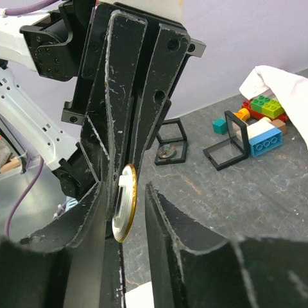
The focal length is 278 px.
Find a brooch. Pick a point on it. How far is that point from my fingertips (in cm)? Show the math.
Where the fingertips would meet: pixel (125, 186), depth ≈ 15.0 cm
Brooch: pixel (124, 203), depth ≈ 15.4 cm
Forward = object depth − fingertip depth = 15.4 − 15.0 = 0.4 cm
Right of the fingertips ≈ -0.1 cm
Down from the fingertips ≈ 1.0 cm
Total distance = √(forward² + right² + down²) = √(0.4² + (-0.1)² + 1.0²) = 1.1 cm
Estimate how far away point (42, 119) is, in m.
0.492
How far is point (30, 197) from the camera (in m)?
0.733
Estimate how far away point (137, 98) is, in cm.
17.7
